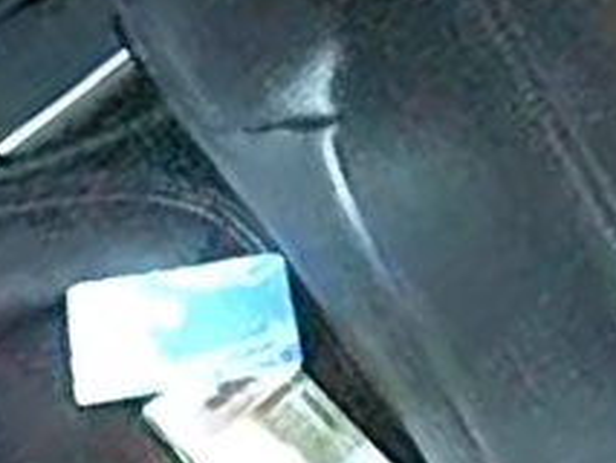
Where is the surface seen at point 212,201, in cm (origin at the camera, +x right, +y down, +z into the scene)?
(-3.8, -1.2, 67.5)

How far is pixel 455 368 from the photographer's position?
580 mm

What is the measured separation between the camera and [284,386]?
2.124 ft

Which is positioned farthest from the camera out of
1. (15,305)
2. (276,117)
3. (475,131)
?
(15,305)

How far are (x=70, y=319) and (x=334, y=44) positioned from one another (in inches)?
6.65

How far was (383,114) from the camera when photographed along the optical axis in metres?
0.569

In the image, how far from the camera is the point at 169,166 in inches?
26.68

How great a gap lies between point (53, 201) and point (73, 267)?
0.092 feet

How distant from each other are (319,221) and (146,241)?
0.089m

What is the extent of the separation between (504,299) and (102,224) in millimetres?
195

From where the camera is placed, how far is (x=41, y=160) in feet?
2.236

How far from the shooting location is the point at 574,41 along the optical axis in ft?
1.580

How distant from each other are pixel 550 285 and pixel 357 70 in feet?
0.339

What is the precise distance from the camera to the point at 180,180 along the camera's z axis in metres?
0.677

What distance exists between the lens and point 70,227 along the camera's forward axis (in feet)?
2.221

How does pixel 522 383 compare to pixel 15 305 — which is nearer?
pixel 522 383

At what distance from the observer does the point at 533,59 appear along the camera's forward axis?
49.9cm

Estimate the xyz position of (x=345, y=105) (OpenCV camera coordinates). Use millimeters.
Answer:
(13, -44, 583)

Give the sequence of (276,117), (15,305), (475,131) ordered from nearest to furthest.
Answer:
(475,131)
(276,117)
(15,305)

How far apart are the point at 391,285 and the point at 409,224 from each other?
0.029 m

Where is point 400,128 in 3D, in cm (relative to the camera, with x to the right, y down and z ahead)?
(3.1, -3.4, 56.4)

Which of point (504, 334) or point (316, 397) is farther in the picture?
point (316, 397)

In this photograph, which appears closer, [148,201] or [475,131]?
[475,131]
